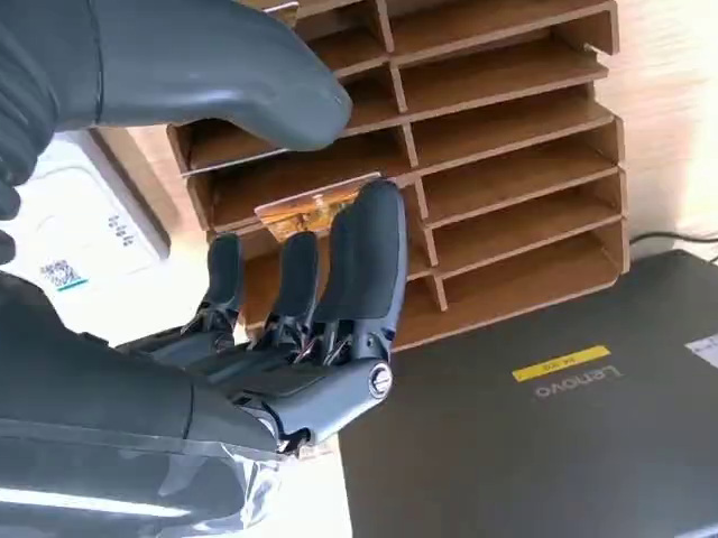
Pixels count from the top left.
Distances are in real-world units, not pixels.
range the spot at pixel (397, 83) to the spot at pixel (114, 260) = 21.5 cm
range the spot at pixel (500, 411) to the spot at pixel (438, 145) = 20.8 cm
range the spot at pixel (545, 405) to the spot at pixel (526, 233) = 15.3 cm
